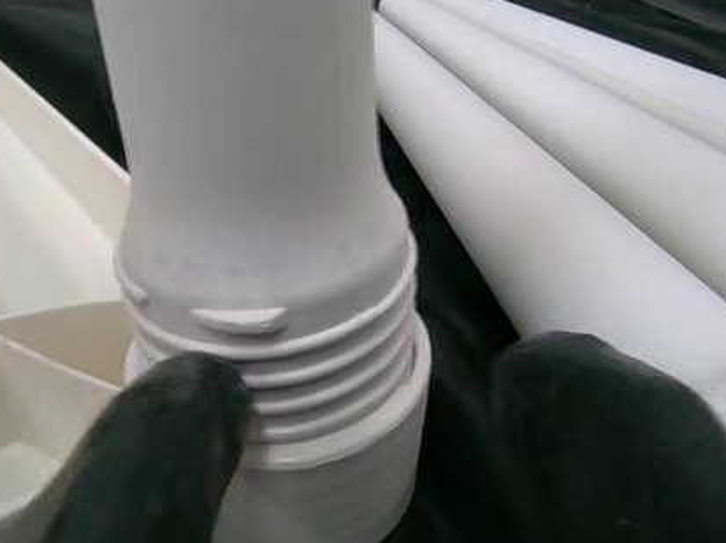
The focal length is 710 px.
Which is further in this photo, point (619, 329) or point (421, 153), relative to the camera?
point (421, 153)

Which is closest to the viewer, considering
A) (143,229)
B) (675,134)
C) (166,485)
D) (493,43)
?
(166,485)

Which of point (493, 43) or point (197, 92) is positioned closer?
point (197, 92)

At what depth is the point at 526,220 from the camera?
18.3 cm

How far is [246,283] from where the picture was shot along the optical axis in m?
0.09

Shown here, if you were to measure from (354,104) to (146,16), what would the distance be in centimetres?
2.6

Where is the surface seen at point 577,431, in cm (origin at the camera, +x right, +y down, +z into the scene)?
(2.3, 1.7, 7.7)

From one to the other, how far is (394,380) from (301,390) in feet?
0.05

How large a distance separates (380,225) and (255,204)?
0.76 inches

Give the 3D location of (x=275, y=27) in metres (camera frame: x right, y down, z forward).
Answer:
(-0.010, -0.027, 0.079)

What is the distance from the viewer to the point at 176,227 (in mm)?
93

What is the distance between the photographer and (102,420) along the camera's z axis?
0.240 feet

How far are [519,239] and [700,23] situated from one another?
330mm

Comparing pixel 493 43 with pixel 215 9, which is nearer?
pixel 215 9

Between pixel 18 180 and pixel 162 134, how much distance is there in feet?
0.63

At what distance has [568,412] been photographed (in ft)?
0.26

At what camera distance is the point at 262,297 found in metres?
0.09

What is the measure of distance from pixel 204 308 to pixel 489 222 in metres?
0.11

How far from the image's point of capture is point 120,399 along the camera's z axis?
0.08m

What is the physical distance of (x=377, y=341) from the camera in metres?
0.10

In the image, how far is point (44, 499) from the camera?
0.06 metres

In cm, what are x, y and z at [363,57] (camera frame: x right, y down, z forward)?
(0.0, -2.6, 8.8)

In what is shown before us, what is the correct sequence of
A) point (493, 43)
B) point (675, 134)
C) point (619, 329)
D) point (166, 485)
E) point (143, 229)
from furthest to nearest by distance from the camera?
point (493, 43)
point (675, 134)
point (619, 329)
point (143, 229)
point (166, 485)
